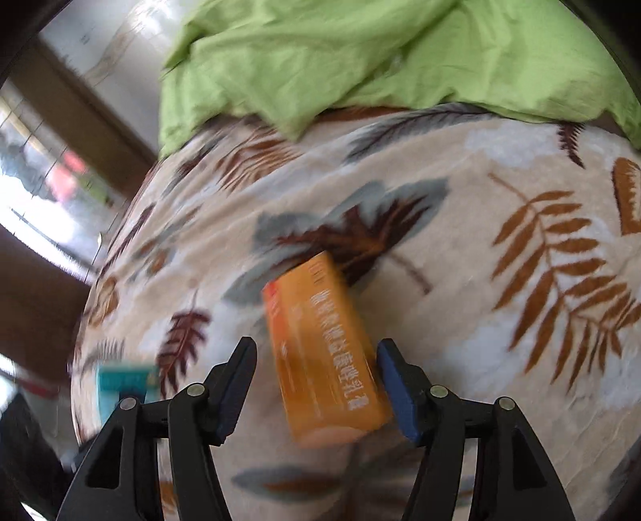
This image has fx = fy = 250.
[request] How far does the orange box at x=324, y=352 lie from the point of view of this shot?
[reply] About 0.115 m
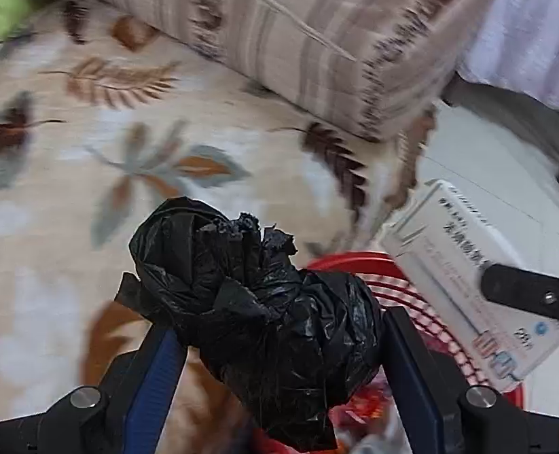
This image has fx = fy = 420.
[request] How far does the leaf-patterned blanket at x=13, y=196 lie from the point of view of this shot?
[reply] About 0.296 m
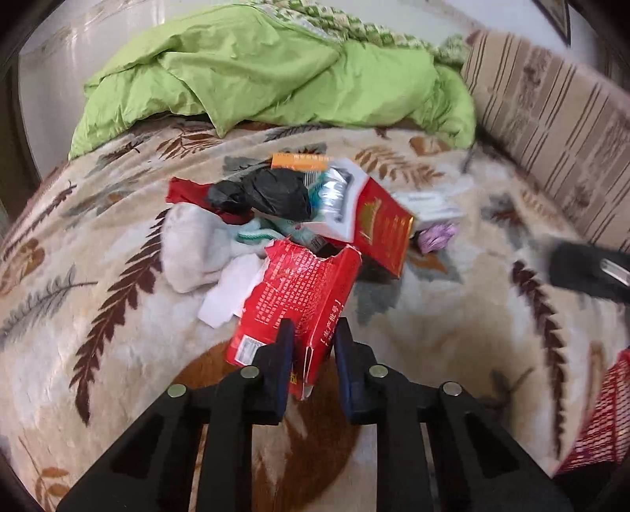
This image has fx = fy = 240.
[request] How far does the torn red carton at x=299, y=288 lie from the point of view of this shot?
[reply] About 0.129 m
